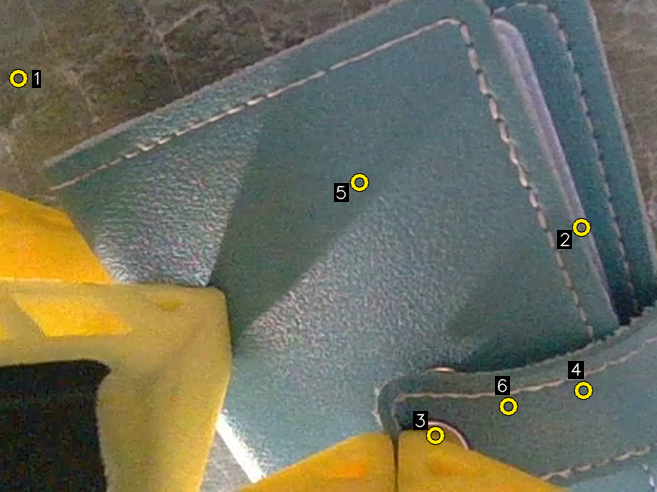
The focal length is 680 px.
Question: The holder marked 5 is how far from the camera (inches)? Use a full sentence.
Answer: The estimated depth of the holder marked 5 from the camera is 3.3 inches.

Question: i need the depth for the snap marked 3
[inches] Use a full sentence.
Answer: The distance between the lens and the snap marked 3 is 3.5 inches.

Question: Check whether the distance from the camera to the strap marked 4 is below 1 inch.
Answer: nope

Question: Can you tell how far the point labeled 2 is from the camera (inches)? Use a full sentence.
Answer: Seen from the camera, the point labeled 2 lies at a depth of 3.2 inches.

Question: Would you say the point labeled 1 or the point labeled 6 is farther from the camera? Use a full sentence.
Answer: As for the point labeled 1 and the point labeled 6, the farther away is the point labeled 1.

